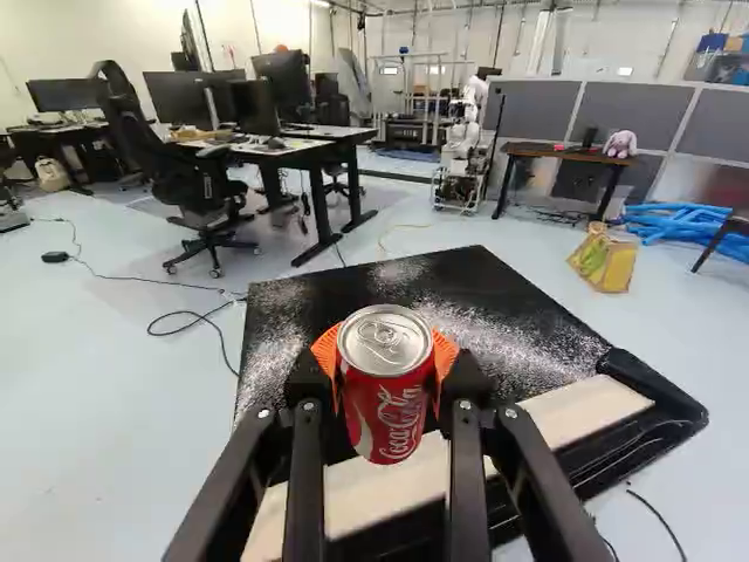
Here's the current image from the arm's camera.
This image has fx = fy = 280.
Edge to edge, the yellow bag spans 40 centimetres.
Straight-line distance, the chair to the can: 203 centimetres.
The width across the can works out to 4 centimetres.
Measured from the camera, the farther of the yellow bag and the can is the yellow bag.
